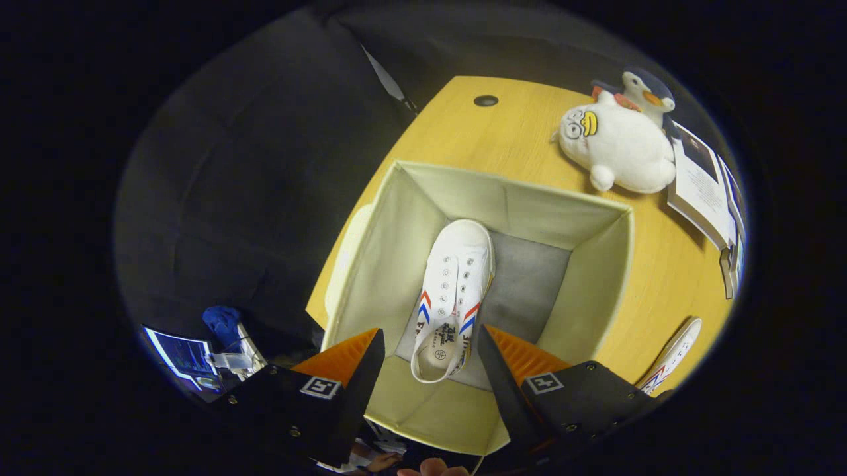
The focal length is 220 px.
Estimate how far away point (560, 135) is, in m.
0.248
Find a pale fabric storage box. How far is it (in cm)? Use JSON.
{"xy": [407, 209], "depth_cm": 19.9}
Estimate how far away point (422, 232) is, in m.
0.243
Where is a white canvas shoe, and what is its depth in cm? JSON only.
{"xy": [460, 262], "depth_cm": 24.2}
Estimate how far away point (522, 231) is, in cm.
23.9
